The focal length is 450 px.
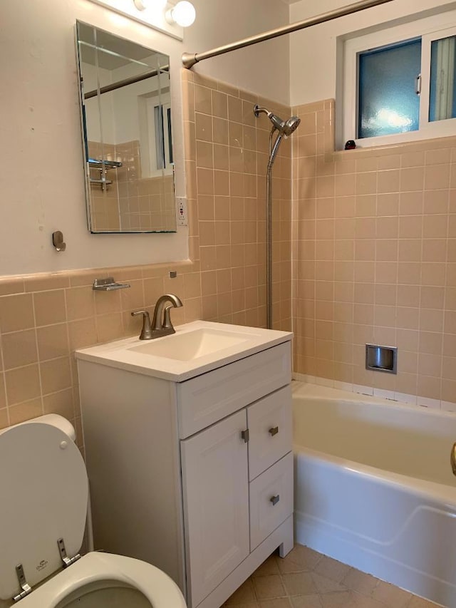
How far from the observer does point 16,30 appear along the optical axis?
4.31 ft

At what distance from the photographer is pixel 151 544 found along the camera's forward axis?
1.42 metres

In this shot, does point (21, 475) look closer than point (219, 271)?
Yes

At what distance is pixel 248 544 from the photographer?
5.14ft

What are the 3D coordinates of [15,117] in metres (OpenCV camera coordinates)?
(-0.62, -0.54, 1.33)

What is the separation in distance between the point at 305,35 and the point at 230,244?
49.2 inches

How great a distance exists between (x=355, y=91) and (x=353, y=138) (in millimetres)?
243

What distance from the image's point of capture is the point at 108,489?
1521 mm

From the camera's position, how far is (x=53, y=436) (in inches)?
49.0

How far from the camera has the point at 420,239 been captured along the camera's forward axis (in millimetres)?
2186

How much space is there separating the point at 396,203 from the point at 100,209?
56.9 inches

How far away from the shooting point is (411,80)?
2.26 metres

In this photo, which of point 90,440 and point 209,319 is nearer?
point 90,440

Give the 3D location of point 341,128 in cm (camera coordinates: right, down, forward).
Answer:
(62, -95, 246)

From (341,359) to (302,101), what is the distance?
1.44 meters

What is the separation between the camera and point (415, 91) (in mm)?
2246

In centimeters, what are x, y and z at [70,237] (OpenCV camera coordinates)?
(-52, -22, 150)

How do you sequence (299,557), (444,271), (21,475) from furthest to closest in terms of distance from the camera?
1. (444,271)
2. (299,557)
3. (21,475)

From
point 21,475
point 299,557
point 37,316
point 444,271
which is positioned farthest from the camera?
point 444,271

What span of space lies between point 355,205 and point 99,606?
2.02m

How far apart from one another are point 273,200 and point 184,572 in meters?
1.78

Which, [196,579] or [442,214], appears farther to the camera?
[442,214]

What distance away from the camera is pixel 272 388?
1.64m
